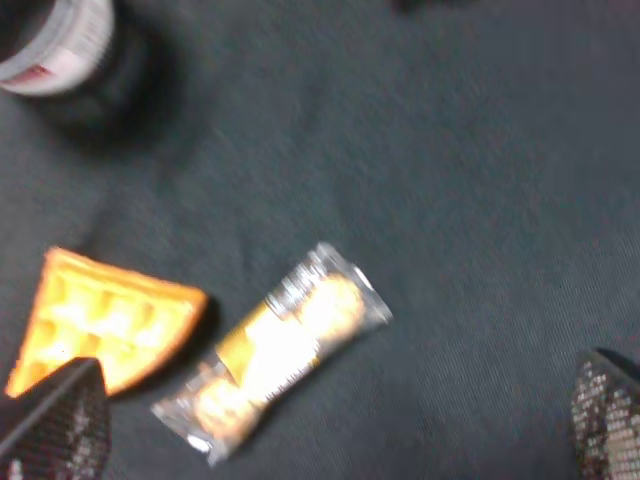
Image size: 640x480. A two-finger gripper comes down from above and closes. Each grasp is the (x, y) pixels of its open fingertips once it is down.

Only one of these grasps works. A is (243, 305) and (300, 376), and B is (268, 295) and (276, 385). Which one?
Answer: A

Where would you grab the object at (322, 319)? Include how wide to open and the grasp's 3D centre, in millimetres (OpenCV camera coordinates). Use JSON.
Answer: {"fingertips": [[230, 309], [305, 383]], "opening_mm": 62, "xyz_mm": [-31, 61, 353]}

